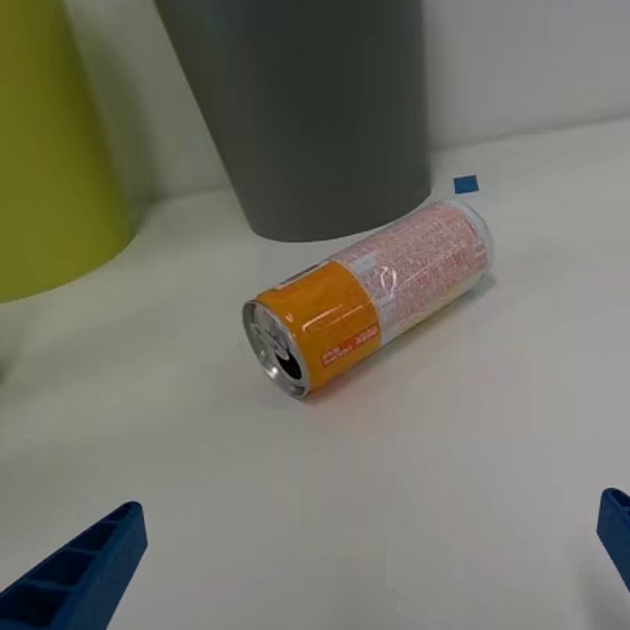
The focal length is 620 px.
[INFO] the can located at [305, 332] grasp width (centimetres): 4.9
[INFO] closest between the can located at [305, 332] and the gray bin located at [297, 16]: can
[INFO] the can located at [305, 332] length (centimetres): 13.8
